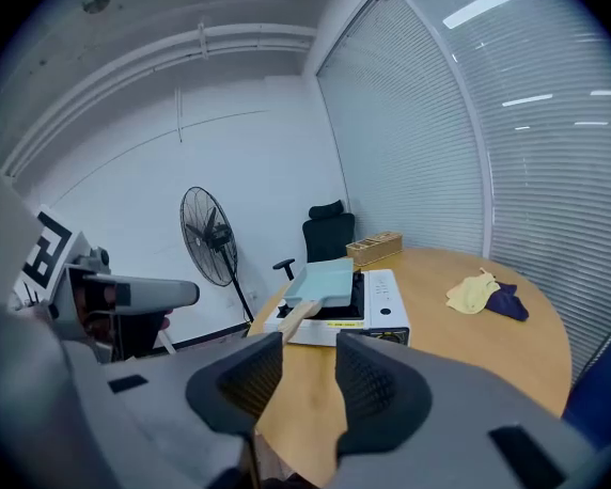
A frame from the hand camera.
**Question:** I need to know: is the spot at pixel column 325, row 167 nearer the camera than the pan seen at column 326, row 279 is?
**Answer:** no

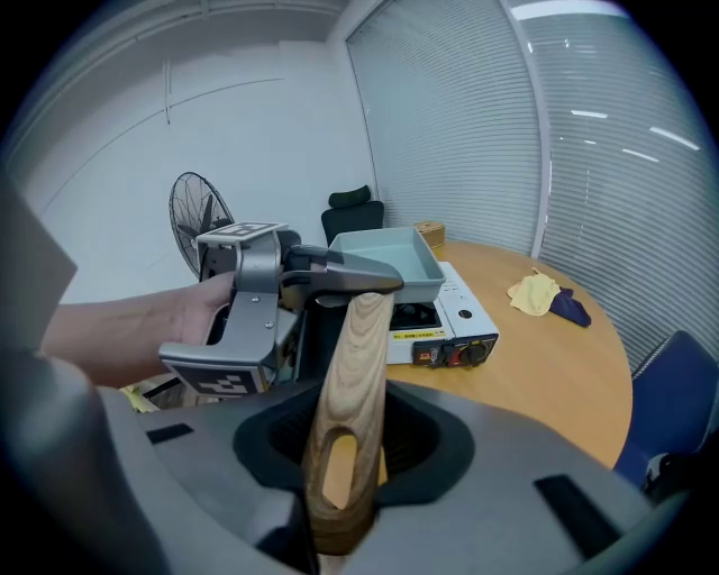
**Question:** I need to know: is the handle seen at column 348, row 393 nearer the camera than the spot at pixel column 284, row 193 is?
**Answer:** yes

